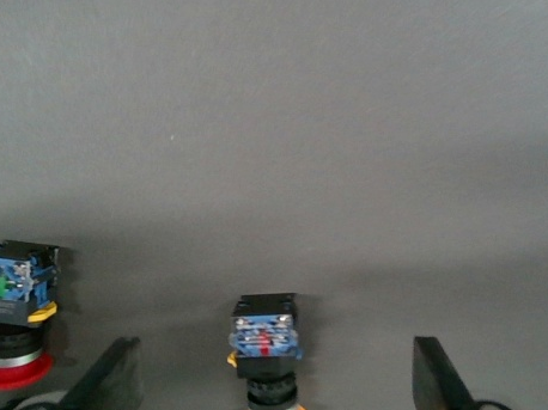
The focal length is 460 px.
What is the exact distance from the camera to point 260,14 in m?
0.24

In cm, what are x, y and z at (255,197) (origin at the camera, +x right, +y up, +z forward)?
(-1.0, 0.4, 26.4)

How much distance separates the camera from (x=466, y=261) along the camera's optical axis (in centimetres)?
26.1

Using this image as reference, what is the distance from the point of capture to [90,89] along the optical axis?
25.8 centimetres

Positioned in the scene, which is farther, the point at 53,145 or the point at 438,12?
the point at 53,145

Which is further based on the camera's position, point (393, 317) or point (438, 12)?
point (393, 317)

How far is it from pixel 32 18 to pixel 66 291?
0.16m

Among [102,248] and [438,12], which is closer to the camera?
[438,12]

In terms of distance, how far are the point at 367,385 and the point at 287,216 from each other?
118mm

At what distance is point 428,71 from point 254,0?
0.10 meters

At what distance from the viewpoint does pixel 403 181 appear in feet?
0.83

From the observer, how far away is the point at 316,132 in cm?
25.2

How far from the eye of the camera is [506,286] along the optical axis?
0.26 metres

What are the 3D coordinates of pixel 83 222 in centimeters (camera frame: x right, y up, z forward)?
(-11.2, -1.0, 27.7)

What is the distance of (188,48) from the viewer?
0.815ft

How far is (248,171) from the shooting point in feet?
0.86

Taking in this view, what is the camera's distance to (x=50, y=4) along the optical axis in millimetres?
250

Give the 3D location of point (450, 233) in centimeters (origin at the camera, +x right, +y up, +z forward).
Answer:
(10.0, -1.6, 25.8)

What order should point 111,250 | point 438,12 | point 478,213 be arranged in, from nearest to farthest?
point 438,12 < point 478,213 < point 111,250

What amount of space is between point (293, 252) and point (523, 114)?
0.484 ft

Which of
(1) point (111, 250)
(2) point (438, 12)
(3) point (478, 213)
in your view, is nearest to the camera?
(2) point (438, 12)

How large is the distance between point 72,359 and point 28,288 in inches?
2.60

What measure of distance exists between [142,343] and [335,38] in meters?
0.21
